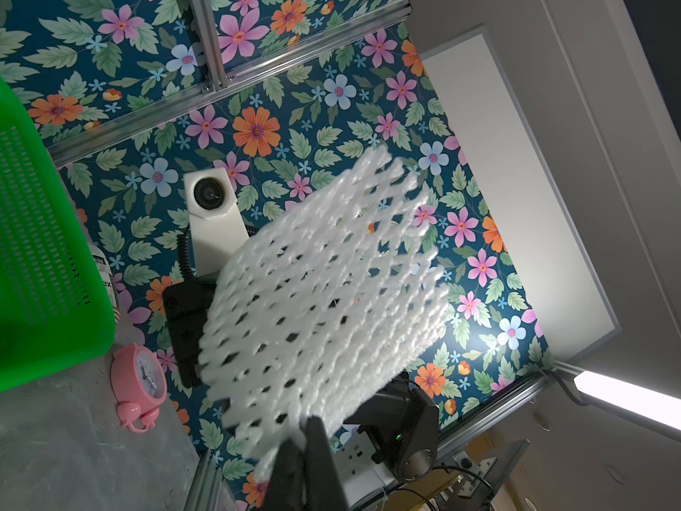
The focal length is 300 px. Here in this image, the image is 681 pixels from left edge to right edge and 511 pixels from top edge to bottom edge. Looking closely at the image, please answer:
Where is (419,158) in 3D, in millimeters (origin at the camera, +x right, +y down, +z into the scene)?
(211, -248, 861)

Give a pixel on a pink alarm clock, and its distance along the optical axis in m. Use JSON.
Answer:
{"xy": [139, 381], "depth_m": 0.487}

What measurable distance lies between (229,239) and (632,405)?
36.25 inches

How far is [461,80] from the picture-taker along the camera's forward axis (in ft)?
3.077

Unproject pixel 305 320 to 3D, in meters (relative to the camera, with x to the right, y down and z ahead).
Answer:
(-0.013, 0.021, 0.104)

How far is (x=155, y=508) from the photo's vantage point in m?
0.447

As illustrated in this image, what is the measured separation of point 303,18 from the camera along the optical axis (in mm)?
667

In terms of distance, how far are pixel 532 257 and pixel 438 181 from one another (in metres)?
0.380

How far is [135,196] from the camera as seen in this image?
0.674m

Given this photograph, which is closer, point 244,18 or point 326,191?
point 326,191

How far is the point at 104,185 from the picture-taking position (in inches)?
25.80

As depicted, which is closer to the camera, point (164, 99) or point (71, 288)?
point (71, 288)

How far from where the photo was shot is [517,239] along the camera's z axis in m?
0.964

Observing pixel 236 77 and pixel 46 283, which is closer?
pixel 46 283

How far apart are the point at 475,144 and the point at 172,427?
1.047 meters

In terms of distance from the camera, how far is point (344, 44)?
0.799m

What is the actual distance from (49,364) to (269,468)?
0.943ft

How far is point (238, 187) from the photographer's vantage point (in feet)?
2.413
